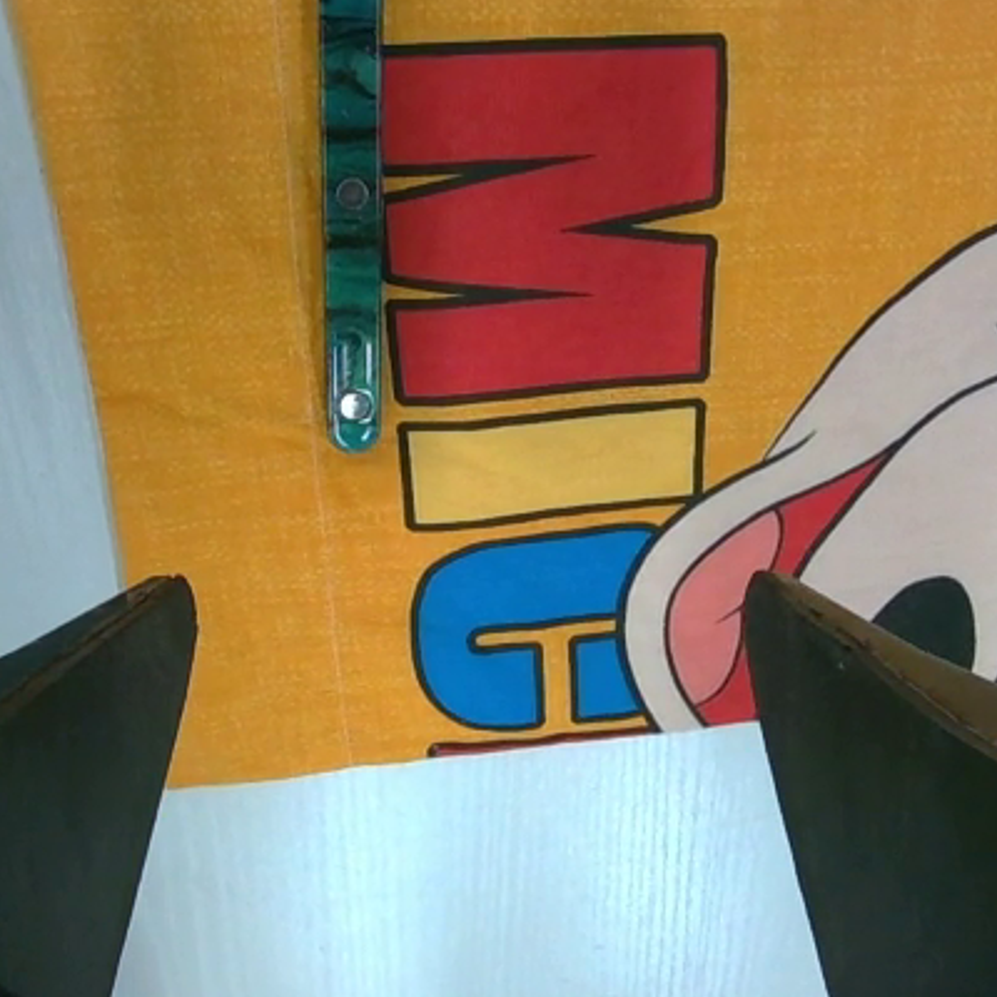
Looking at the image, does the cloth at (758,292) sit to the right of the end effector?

yes

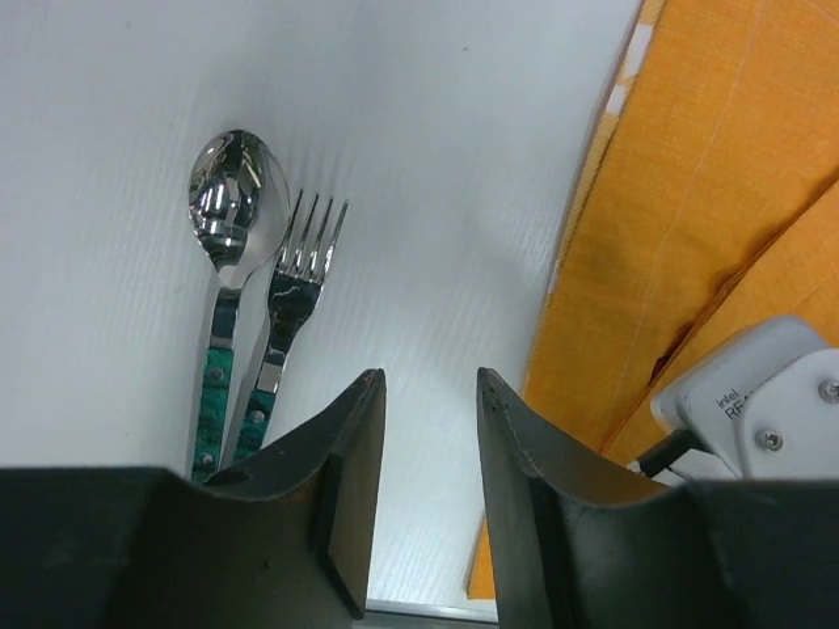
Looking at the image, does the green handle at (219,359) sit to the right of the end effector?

no

